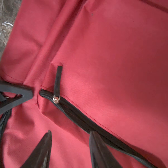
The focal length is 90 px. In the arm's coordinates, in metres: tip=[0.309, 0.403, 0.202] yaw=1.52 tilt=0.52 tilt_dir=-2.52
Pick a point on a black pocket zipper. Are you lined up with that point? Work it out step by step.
Black pocket zipper: pixel (82, 120)
Spot straight below the gripper: (82, 117)
Offset right in the picture ≈ 0.000 m
Offset up in the picture ≈ -0.005 m
Picture right, in the arm's axes = (cos(yaw), sin(yaw)) = (cos(1.52), sin(1.52)) = (0.051, 0.999)
Picture up, in the arm's axes = (-sin(yaw), cos(yaw)) = (-0.999, 0.051)
Move = offset right · picture right + offset up · picture up = 0.000 · (0.051, 0.999) + (-0.005) · (-0.999, 0.051) = (0.005, 0.000) m
Goal = tip + move = (0.309, 0.403) + (0.005, 0.000) = (0.314, 0.403) m
Distance to move = √(0.005² + 0.000²) = 0.005 m
Lined up (within 0.02 m)? 0.005 < 0.02, so yes
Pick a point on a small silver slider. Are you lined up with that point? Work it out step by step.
Small silver slider: pixel (56, 100)
Spot straight below the gripper: (82, 117)
Offset right in the picture ≈ -0.037 m
Offset up in the picture ≈ 0.024 m
Picture right, in the arm's axes = (cos(yaw), sin(yaw)) = (cos(1.52), sin(1.52)) = (0.051, 0.999)
Picture up, in the arm's axes = (-sin(yaw), cos(yaw)) = (-0.999, 0.051)
Move = offset right · picture right + offset up · picture up = -0.037 · (0.051, 0.999) + 0.024 · (-0.999, 0.051) = (-0.026, -0.036) m
Goal = tip + move = (0.309, 0.403) + (-0.026, -0.036) = (0.283, 0.367) m
Distance to move = √((-0.026)² + (-0.036)²) = 0.044 m
Lined up (within 0.02 m)? 0.044 ≥ 0.02, so no
